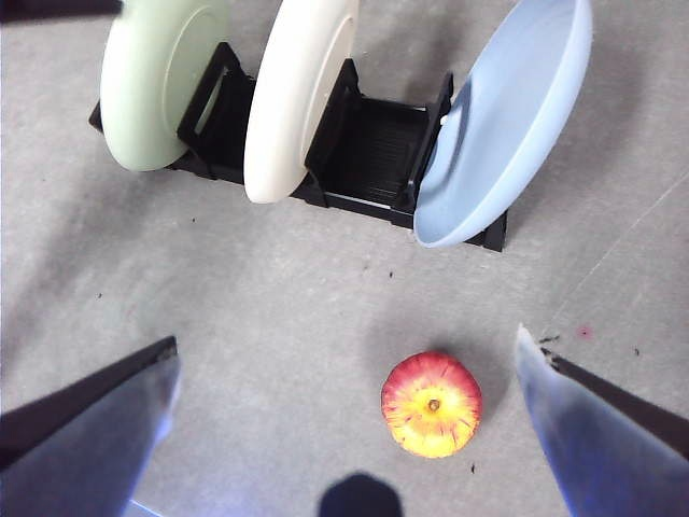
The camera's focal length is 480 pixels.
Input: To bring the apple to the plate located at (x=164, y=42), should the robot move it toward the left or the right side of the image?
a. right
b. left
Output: b
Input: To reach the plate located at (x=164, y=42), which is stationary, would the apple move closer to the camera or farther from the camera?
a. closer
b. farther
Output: b
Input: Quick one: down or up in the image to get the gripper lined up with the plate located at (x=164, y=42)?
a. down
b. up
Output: b
